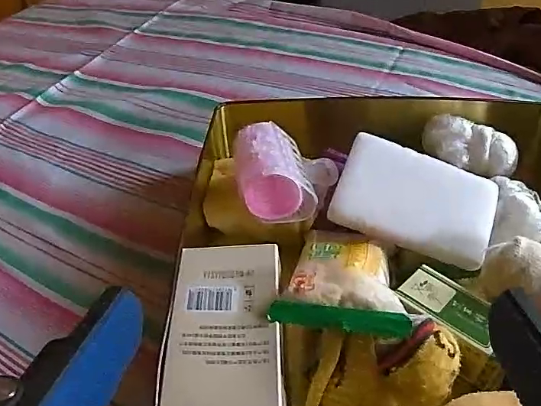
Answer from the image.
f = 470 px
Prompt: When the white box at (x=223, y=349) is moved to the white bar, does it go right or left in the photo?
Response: Right.

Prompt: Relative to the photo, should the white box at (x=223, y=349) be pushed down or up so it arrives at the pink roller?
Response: Up.

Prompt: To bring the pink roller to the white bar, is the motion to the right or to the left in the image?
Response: Right.

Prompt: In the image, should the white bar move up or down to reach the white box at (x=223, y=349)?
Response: Down.

